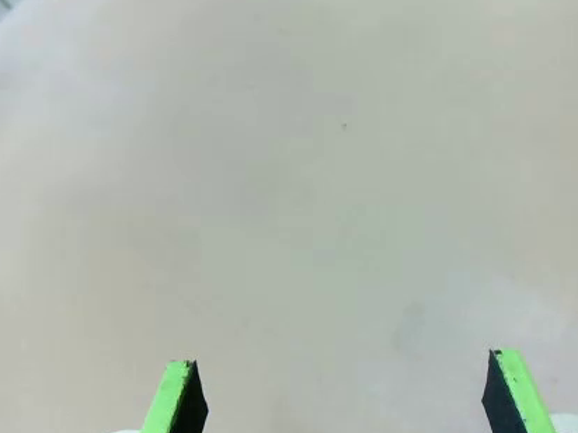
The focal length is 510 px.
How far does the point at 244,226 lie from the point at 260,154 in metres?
0.05

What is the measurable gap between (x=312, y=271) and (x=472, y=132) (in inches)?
4.57

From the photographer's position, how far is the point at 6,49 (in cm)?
64.1

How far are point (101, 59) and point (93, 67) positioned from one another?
1.2 centimetres

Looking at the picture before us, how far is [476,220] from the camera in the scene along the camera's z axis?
0.24m

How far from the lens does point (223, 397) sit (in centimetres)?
24.4

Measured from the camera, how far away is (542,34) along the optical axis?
284mm

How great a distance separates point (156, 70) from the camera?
16.59 inches

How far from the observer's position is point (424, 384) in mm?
210

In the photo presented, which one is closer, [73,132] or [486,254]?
[486,254]

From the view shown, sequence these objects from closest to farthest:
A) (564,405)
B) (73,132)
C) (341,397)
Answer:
(564,405) → (341,397) → (73,132)

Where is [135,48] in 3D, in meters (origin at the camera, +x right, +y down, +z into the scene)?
(-0.149, -0.163, 0.462)

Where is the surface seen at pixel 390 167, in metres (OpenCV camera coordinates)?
(0.056, -0.027, 0.276)

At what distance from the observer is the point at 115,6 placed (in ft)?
1.77

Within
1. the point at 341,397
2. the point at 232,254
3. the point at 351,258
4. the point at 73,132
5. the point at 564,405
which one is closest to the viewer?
the point at 564,405

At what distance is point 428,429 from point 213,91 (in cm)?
27.7

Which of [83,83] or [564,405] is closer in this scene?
[564,405]

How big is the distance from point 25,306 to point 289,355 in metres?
0.22

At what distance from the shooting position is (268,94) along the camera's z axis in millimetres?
346

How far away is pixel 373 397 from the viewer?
0.708 feet

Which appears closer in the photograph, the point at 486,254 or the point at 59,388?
the point at 486,254

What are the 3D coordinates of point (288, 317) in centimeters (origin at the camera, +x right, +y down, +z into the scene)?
(-0.1, 5.0, 25.3)

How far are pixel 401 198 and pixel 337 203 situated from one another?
3.6 cm
